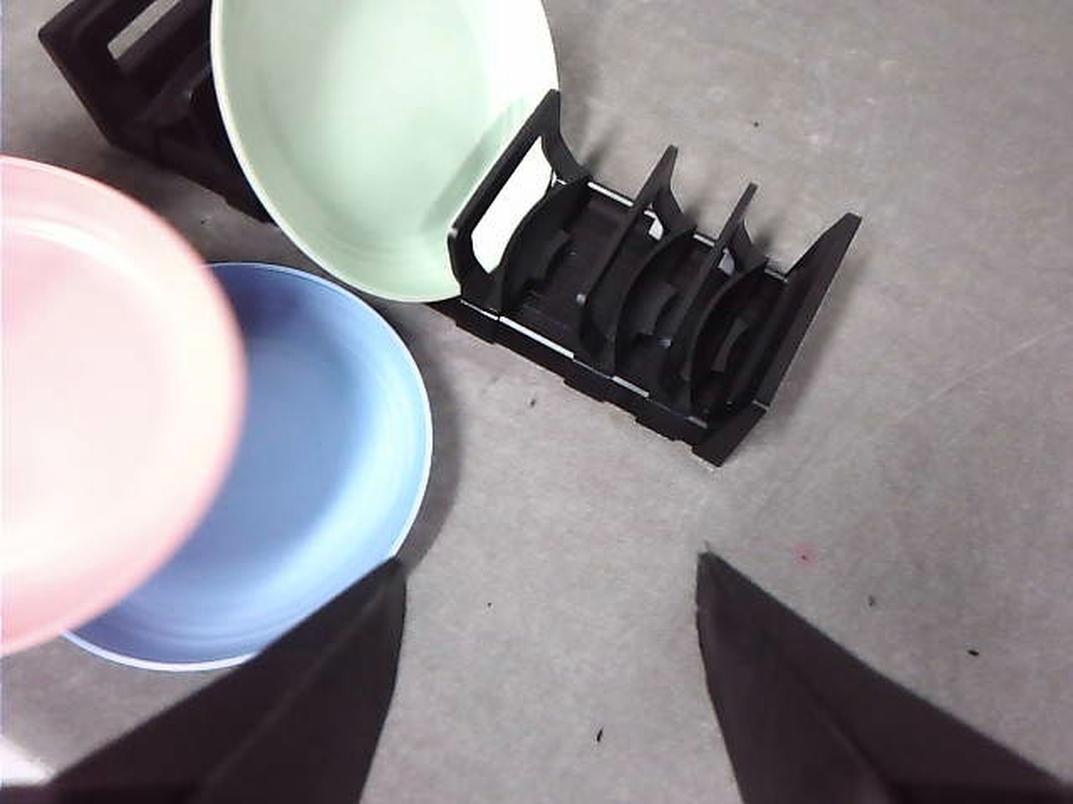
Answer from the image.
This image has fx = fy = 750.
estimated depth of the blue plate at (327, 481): 15 inches
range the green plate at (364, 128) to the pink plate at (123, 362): 6 inches
